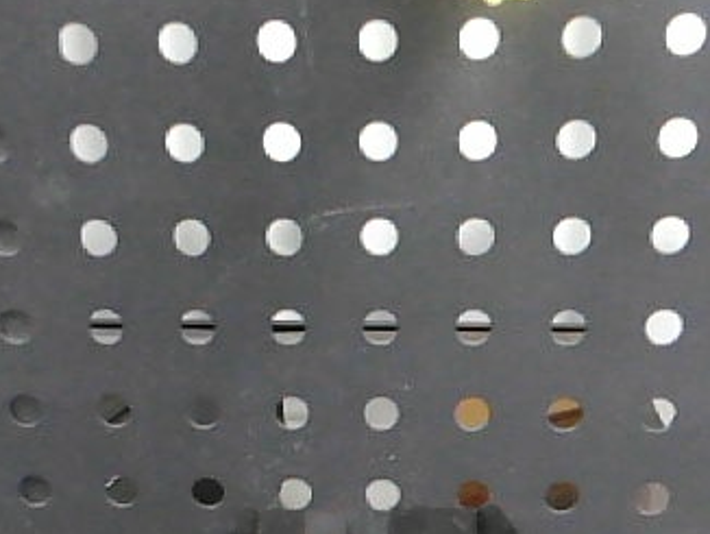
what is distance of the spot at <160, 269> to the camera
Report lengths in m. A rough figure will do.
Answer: 0.19 metres.
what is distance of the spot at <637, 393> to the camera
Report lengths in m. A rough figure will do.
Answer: 0.19 metres.
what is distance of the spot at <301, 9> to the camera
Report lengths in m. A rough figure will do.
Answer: 0.17 metres.
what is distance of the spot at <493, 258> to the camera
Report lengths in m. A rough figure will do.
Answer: 0.18 metres.
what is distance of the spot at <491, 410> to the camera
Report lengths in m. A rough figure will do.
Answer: 0.19 metres.
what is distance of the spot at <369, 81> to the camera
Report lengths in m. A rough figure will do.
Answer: 0.18 metres.
